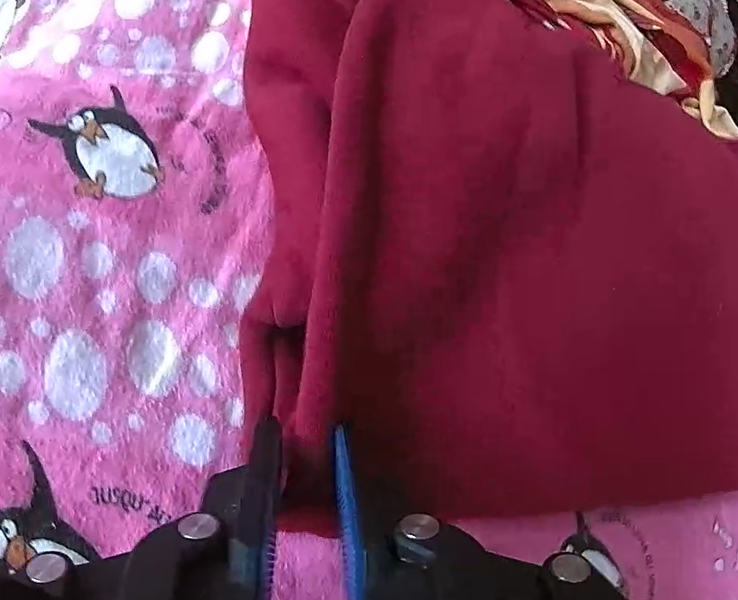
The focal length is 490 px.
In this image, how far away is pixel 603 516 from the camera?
18.2cm

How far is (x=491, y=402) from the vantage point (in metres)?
0.145

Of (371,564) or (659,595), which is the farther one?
(659,595)

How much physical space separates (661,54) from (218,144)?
0.473m

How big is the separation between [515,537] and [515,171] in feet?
0.422

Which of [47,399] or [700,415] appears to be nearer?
[47,399]

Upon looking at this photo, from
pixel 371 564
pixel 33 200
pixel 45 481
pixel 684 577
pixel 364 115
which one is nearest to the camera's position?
pixel 371 564

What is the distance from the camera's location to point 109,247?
134mm

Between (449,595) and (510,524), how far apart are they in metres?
0.108

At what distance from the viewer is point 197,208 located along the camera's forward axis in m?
0.157

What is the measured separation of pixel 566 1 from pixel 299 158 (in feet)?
1.089

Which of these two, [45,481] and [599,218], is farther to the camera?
[599,218]

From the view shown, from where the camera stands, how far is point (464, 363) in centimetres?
14.8

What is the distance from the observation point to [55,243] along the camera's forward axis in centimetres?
12.3

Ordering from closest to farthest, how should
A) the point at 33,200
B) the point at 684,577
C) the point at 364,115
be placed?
the point at 33,200 < the point at 364,115 < the point at 684,577

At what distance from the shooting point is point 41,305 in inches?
4.57

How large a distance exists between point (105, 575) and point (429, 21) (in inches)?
8.35

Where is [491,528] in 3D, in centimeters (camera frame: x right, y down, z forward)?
(4.4, 7.7, 15.3)

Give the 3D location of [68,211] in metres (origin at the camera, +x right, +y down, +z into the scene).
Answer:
(-0.091, -0.028, 0.129)

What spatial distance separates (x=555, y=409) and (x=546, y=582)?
3.44 inches

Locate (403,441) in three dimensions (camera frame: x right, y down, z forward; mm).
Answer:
(10, 40, 137)

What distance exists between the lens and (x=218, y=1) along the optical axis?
0.628ft

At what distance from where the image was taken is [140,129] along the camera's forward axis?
15.8cm
